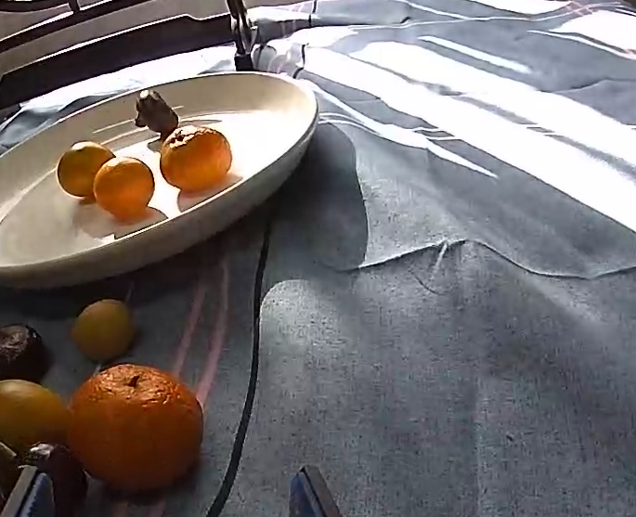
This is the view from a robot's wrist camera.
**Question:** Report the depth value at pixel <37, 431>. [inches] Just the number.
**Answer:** 6.6

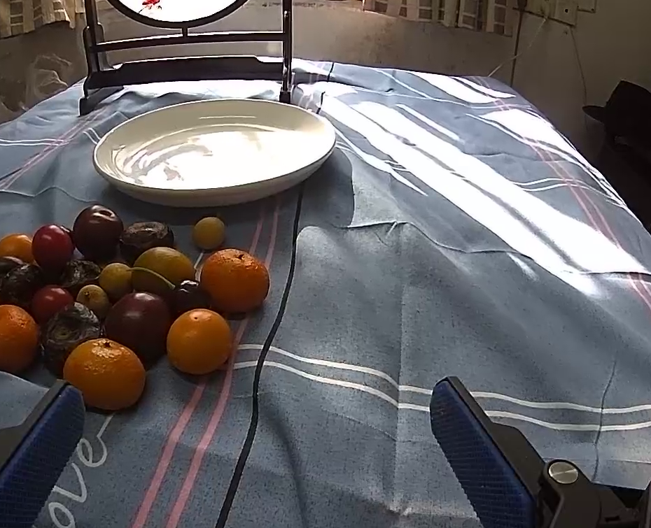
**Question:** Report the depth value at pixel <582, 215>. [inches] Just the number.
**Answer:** 15.6

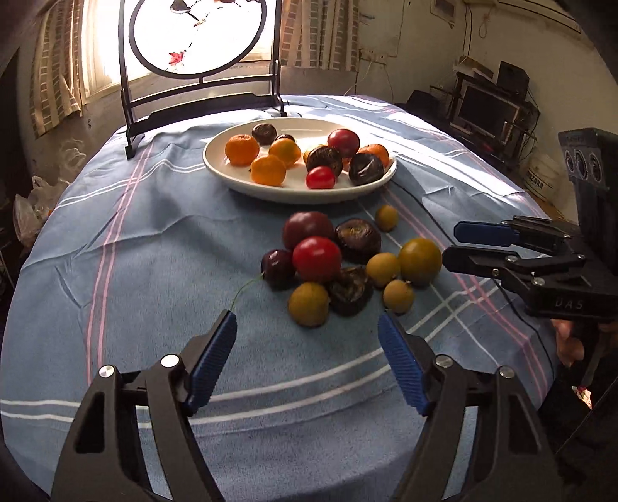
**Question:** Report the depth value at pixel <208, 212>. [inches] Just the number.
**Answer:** 8.8

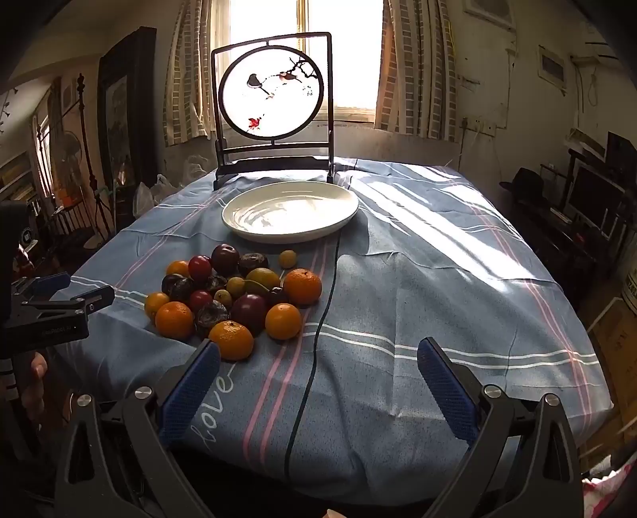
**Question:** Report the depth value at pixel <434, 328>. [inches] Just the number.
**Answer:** 9.6

